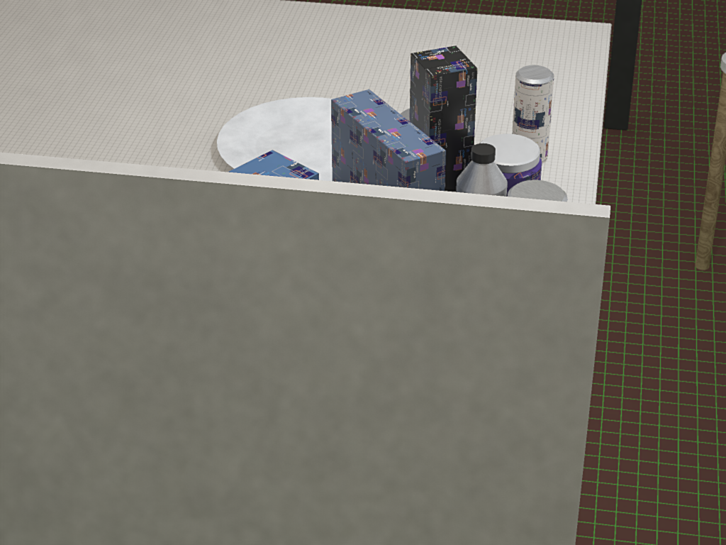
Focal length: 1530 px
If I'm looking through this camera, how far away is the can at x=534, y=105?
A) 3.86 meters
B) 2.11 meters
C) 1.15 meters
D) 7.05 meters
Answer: B) 2.11 meters
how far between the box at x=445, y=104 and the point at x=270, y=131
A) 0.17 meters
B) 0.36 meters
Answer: B) 0.36 meters
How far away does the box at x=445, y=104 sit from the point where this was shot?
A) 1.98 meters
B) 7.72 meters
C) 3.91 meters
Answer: A) 1.98 meters
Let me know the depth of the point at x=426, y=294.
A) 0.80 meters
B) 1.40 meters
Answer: B) 1.40 meters
